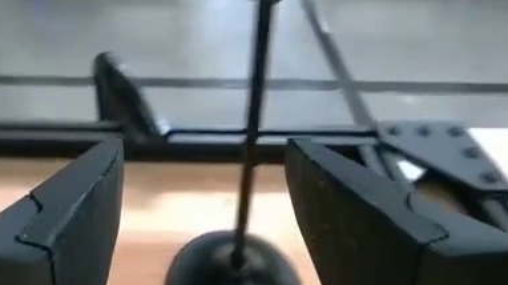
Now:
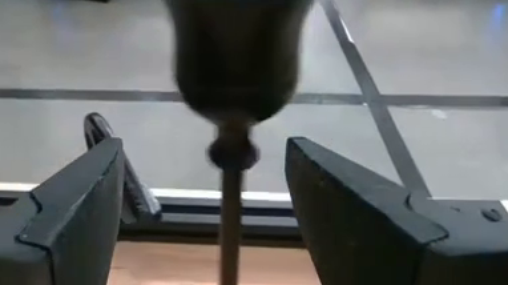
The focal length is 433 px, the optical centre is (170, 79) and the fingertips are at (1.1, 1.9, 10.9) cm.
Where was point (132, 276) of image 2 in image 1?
[147, 189]
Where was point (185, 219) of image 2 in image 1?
[191, 139]
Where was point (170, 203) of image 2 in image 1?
[178, 128]
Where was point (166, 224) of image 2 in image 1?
[175, 145]
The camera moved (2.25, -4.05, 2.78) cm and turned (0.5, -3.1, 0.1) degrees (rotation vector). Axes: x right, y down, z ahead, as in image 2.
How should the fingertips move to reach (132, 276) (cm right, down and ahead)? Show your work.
Same point in image 1: (147, 189)
Lens distortion: small
Corrected for the turn = (147, 189) rotated by (-0.5, 3.1, -0.1) degrees = (171, 193)
Disparity in y = 193 - 276 = -83 px
Pixels from centre = 193 - 79 = 114 px
Depth = (focal length * move down - pixels from centre * move ahead) / disparity = (433 * (-4.05) - 114 * 2.78) / (-83) = (-1753.65 - 316.92) / (-83) = -2070.57 / (-83) = 24.9 cm
Right of the camera = (x - centre x) * depth / focal length = (132 - 170) * 24.9 / 433 = -2.2 cm
Down from the camera = (y - centre y) * depth / focal length = (276 - 79) * 24.9 / 433 = 11.3 cm
Offset = (right, down, depth) - fingertips = (-2.2, 11.3, 24.9) - (1.1, 1.9, 10.9) = (-3.3, 9.4, 14.0) cm
Would closing now pinch that exact spot? no
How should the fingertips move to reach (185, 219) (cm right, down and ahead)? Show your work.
Same point in image 1: (191, 139)
Lens distortion: small
Corrected for the turn = (191, 139) rotated by (-0.5, 3.1, -0.1) degrees = (215, 143)
Disparity in y = 143 - 219 = -76 px
Pixels from centre = 143 - 79 = 64 px
Depth = (focal length * move down - pixels from centre * move ahead) / disparity = (433 * (-4.05) - 64 * 2.78) / (-76) = (-1753.65 - 177.92) / (-76) = -1931.57 / (-76) = 25.4 cm
Right of the camera = (x - centre x) * depth / focal length = (185 - 170) * 25.4 / 433 = 0.9 cm
Down from the camera = (y - centre y) * depth / focal length = (219 - 79) * 25.4 / 433 = 8.2 cm
Offset = (right, down, depth) - fingertips = (0.9, 8.2, 25.4) - (1.1, 1.9, 10.9) = (-0.2, 6.3, 14.5) cm
Would closing now pinch that exact spot? no
